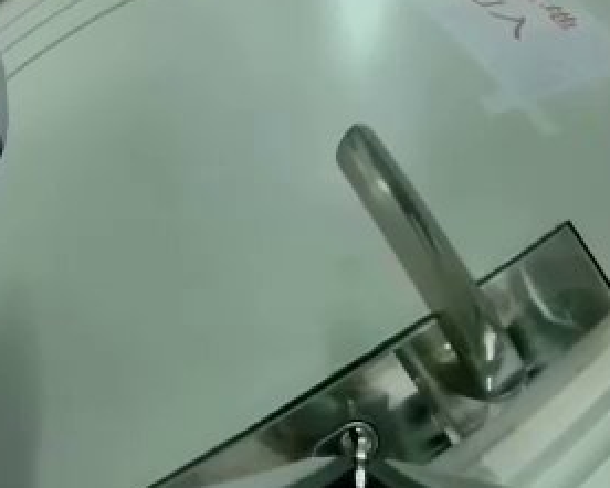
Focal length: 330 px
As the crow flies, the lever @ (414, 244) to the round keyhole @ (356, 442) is 10.7 cm.
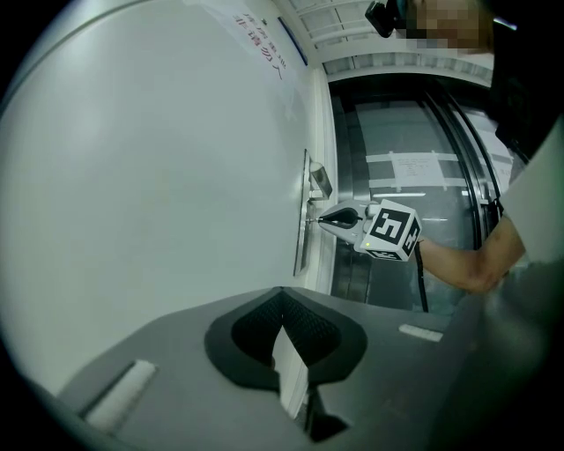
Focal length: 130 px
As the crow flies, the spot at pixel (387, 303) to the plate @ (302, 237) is 69.4 cm.
